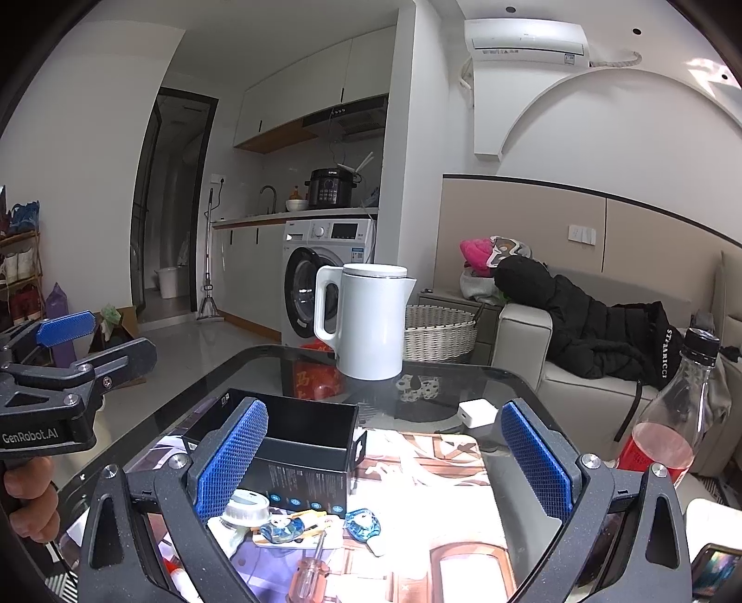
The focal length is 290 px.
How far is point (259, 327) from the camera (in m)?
2.027
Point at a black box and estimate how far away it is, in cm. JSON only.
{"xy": [323, 463], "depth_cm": 31.2}
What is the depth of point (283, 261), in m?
1.593
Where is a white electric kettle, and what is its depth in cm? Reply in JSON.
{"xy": [367, 340], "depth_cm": 55.5}
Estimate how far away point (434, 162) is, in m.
1.456
